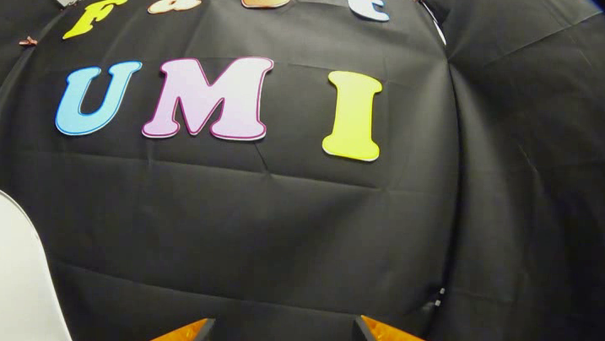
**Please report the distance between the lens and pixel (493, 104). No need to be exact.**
Somewhere near 69 cm.

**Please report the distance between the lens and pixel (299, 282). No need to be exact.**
Somewhere near 61 cm.

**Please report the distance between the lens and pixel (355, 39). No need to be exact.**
Somewhere near 89 cm.

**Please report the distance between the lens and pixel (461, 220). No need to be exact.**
Somewhere near 73 cm.

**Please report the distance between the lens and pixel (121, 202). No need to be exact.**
Somewhere near 63 cm.

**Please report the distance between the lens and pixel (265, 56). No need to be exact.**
Somewhere near 82 cm.

